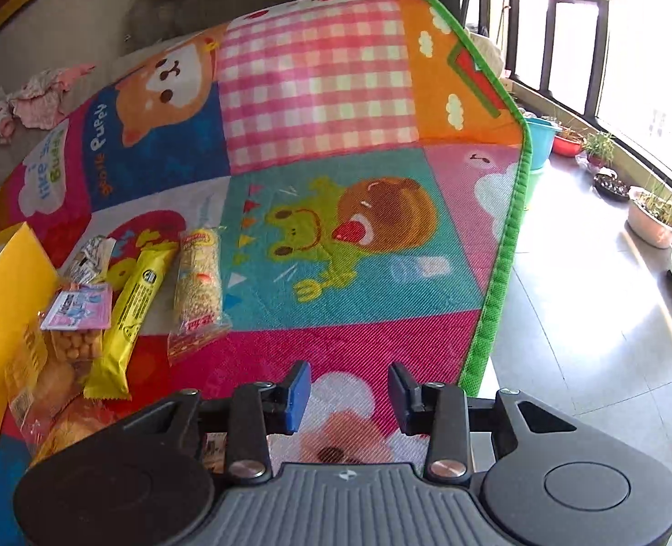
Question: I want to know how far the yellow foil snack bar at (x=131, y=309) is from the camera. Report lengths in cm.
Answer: 20.2 centimeters

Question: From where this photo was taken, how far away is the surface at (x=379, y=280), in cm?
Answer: 22.9 centimeters

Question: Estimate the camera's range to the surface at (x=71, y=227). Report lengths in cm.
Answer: 34.1 centimeters

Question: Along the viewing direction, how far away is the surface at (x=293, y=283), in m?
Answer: 0.236 meters

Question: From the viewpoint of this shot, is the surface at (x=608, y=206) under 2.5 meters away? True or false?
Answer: true

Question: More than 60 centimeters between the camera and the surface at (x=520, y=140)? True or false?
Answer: false

